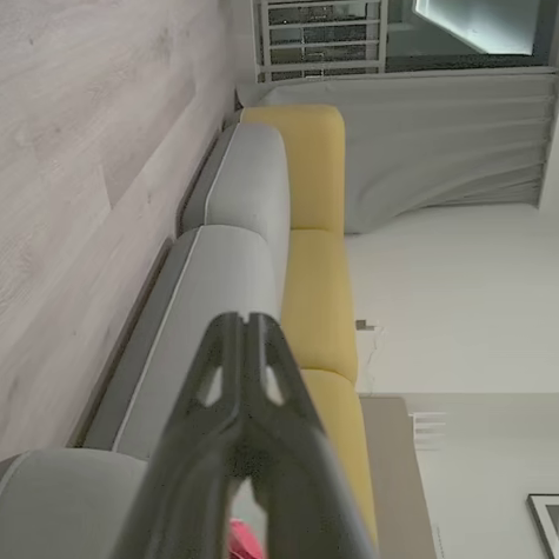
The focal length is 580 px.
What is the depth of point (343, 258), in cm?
307.6
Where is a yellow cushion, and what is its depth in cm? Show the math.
Location: (312, 127)
Edges: (294, 106), (294, 227)
Apparent size = 227 - 106 = 121 px
Real size ~ 66.9 cm
Depth = focal length * real size / apparent size = 580 * 66.9 / 121 = 320.7 cm
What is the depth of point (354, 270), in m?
3.484
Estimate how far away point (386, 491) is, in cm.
203.5
